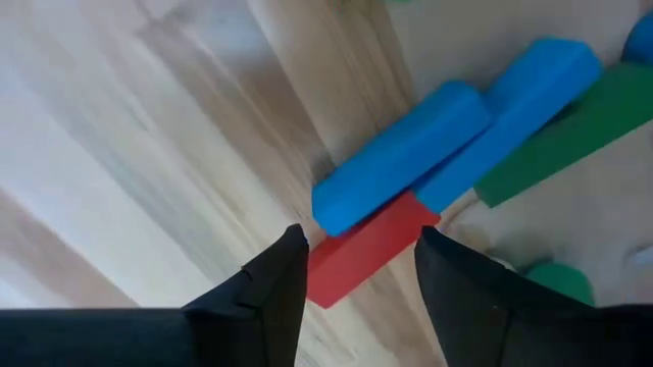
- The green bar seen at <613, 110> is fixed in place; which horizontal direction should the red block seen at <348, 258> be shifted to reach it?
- Right
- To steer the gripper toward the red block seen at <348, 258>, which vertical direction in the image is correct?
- Down
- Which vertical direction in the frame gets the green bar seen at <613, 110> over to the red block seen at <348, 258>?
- Down
